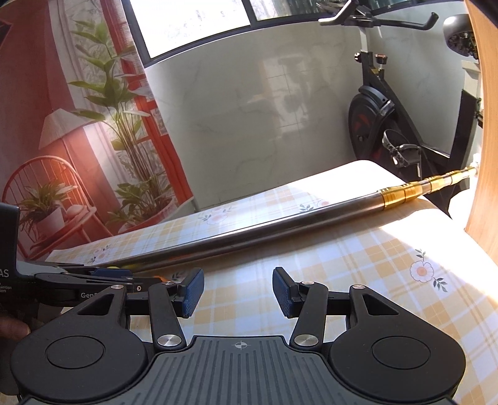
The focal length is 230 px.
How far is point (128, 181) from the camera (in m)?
1.005
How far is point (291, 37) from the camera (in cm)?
98.5
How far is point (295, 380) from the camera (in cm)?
4.3
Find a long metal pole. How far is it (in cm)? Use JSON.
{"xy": [386, 198], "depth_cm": 27.5}
